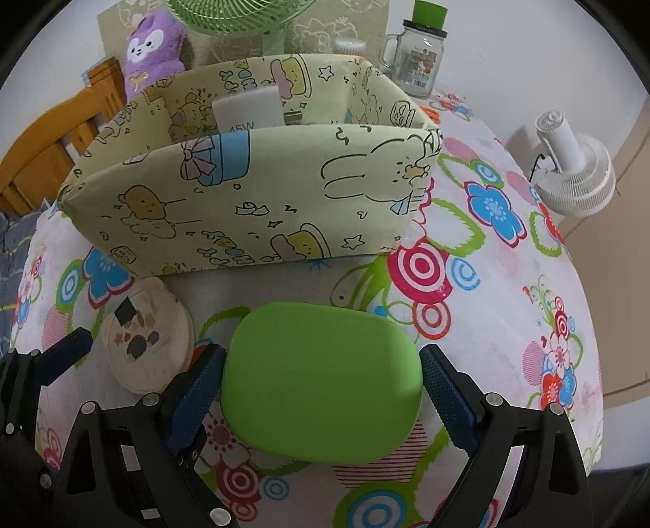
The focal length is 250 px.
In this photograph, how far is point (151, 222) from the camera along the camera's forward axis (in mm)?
100

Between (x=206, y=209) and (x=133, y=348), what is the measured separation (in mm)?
109

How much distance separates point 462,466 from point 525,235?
8.85 inches

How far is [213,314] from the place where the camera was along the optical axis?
0.488ft

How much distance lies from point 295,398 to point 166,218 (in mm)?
100

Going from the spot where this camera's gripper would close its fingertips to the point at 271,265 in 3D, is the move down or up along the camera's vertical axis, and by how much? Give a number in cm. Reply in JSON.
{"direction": "up", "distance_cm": 4.5}

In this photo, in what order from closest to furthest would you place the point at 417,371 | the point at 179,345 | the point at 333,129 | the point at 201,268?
the point at 333,129, the point at 417,371, the point at 179,345, the point at 201,268

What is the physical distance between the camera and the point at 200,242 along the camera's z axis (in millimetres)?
124

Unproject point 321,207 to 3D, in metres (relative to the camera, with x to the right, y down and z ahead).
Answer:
(-0.001, -0.034, 0.116)

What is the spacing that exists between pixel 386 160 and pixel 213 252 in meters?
0.106

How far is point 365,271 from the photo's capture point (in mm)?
168

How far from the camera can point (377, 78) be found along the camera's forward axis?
128 mm

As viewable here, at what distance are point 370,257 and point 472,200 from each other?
13.8cm

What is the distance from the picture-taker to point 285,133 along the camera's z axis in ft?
0.258

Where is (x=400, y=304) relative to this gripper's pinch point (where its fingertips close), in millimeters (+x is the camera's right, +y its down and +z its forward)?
(49, -19, 29)

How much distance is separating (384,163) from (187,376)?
117mm

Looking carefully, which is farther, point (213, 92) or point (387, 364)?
point (213, 92)

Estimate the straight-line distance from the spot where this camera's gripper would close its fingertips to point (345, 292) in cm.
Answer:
4.4

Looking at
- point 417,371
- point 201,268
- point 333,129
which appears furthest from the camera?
point 201,268

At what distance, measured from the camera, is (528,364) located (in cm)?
13.9

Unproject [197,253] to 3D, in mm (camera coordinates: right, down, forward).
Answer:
(-74, -15, 134)

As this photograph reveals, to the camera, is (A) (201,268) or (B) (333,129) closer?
(B) (333,129)

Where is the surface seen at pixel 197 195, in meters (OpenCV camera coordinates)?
(-0.053, -0.035, 0.091)

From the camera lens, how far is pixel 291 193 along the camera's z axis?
103 millimetres

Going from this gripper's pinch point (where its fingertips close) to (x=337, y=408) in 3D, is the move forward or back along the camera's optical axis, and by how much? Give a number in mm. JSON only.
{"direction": "back", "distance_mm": 36}

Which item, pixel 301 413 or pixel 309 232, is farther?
pixel 309 232

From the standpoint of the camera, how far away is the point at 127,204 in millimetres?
83
